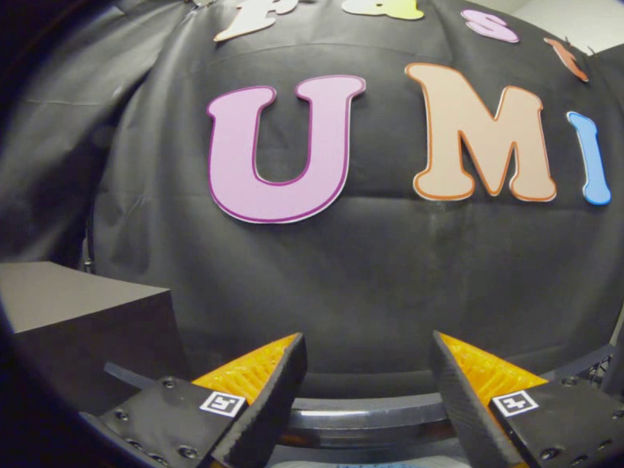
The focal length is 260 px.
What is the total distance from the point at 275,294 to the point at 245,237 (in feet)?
0.378

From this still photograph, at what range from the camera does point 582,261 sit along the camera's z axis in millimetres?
320

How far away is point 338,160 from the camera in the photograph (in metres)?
0.382

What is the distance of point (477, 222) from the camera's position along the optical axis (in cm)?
35.6

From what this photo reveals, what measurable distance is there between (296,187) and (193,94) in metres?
0.360

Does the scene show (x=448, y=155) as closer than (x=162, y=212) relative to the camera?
Yes

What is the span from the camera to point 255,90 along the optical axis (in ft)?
1.327

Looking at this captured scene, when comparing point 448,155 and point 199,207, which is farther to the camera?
point 199,207

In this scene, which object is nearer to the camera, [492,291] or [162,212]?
[492,291]

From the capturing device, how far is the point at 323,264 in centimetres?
39.7

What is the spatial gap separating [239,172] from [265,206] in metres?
0.081

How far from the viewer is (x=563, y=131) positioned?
1.036 ft

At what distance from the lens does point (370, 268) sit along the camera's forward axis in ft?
1.266

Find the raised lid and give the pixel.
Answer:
(370, 416)

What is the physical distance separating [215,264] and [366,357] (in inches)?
12.30

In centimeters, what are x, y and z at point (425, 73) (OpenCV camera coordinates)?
(17.6, -33.0, 34.2)

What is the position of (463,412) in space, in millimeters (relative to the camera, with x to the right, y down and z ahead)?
(51, 80, 63)

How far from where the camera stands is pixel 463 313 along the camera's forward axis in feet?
1.198
